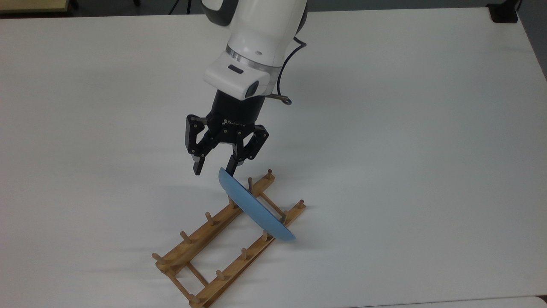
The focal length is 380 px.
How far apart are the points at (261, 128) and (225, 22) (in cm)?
18.4
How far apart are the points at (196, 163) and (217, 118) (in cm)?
9.1
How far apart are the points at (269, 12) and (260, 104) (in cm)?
14.0
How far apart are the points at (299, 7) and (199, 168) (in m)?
0.301
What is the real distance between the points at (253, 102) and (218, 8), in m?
0.142
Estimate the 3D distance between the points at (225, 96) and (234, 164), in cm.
14.1
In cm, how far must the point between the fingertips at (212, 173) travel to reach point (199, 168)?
3.6
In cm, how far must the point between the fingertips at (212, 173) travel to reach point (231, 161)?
4.0
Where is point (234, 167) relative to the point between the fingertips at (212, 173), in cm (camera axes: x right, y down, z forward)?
3.9, -1.1, -0.3
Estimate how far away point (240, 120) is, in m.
0.581
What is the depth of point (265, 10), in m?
0.498
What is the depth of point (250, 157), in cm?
66.5
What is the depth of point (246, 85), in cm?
50.2
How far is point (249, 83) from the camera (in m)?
0.506
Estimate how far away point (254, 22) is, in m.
0.508
